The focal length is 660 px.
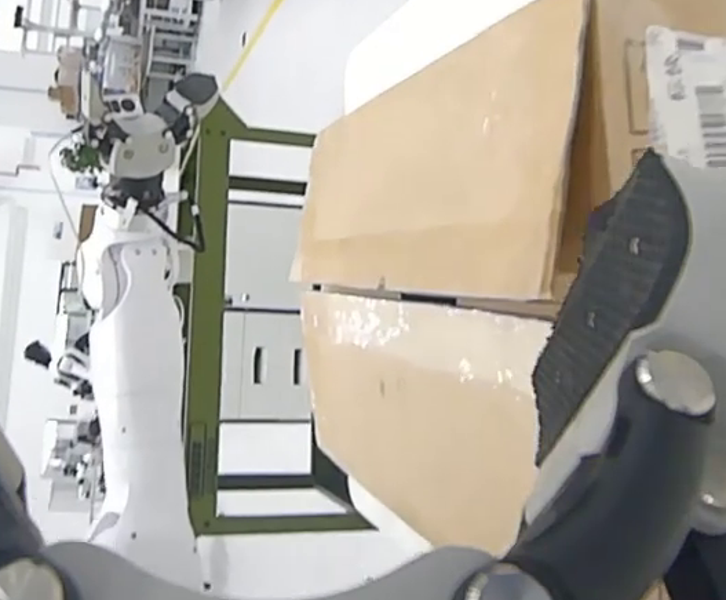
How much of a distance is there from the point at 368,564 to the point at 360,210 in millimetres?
2197

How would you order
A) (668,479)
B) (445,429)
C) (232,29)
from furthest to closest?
1. (232,29)
2. (445,429)
3. (668,479)

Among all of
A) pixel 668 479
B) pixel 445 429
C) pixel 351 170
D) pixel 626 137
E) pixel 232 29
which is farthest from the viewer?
pixel 232 29

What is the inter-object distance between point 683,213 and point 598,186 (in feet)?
0.503

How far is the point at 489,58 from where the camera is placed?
0.283 metres

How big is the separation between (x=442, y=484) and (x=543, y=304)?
4.69 inches

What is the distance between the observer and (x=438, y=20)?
65.7 cm

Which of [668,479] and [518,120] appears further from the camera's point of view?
[518,120]

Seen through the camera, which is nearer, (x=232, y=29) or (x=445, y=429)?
(x=445, y=429)

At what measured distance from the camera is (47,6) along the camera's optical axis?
5.725 metres

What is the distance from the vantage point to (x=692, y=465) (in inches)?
2.96

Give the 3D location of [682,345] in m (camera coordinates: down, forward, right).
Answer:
(0.005, 0.082, 0.037)

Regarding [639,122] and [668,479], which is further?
[639,122]

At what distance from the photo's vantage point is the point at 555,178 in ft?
0.775

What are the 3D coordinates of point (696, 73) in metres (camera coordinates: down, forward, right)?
(-0.082, 0.240, 0.124)

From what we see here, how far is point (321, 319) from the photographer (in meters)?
0.506

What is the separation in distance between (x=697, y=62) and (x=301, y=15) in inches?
127.70

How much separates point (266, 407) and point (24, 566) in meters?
2.161

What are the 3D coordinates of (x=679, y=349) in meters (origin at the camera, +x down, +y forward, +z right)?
(0.006, 0.082, 0.037)

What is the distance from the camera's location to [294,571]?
3.055 meters

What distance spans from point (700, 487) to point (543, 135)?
0.188 meters

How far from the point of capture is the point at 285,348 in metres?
2.175

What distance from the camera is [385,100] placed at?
0.391 metres
